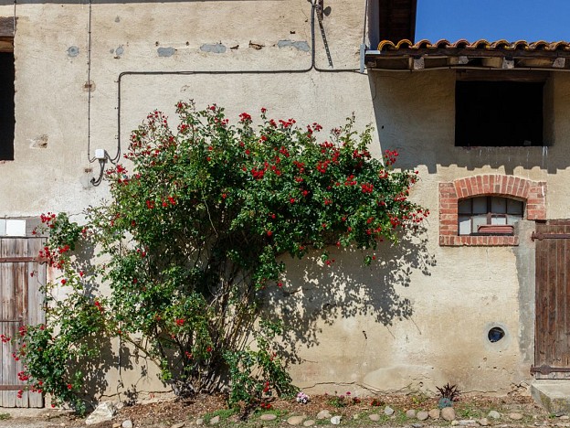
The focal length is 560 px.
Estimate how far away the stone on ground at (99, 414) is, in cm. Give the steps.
Edge pixels: (85, 419), (116, 410)
Real span ≈ 35.0 cm
Span in the image = √((116 − 85)² + (419 − 410)²) = 32 px
Distance = focal length × real span / span in the image = 560 × 35.0 / 32 = 612.5 cm
